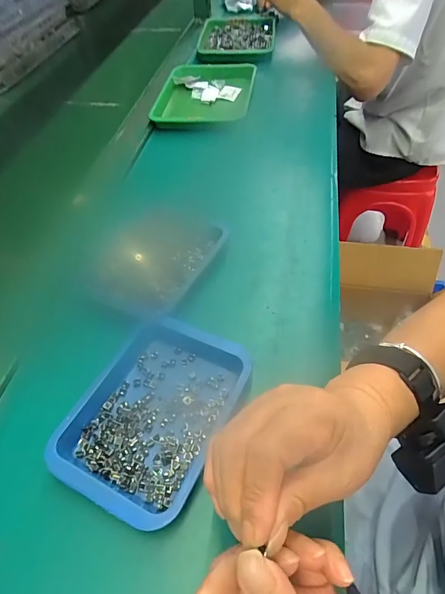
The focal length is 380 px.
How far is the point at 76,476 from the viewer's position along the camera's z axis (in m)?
0.278

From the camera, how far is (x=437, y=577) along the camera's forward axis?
11.95 inches

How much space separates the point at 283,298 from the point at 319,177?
23.4 centimetres

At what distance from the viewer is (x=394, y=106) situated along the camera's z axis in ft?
3.012

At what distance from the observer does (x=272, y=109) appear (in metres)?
0.663

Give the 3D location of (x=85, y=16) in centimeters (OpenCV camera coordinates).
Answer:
(-41.7, -85.2, 115.2)

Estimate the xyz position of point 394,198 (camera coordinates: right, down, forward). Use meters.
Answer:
(0.495, -0.283, 1.087)

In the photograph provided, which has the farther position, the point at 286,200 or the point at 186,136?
the point at 186,136

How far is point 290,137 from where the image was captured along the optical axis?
0.609m

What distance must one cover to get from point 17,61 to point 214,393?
0.919 meters

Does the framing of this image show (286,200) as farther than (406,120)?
No

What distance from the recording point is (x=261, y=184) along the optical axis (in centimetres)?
52.4

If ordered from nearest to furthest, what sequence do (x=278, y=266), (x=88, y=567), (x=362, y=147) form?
(x=88, y=567), (x=278, y=266), (x=362, y=147)

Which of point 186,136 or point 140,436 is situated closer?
point 140,436

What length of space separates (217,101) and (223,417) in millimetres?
588

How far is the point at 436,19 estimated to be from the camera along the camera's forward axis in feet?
2.341

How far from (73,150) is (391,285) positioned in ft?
2.940

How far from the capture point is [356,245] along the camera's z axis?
1.040 metres

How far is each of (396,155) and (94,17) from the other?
3.313 ft

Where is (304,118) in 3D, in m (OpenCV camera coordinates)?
(0.138, -0.299, 0.634)

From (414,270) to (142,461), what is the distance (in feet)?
3.232

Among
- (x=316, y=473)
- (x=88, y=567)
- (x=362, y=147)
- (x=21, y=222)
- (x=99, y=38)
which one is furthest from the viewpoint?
(x=99, y=38)

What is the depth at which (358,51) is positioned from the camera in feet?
2.281
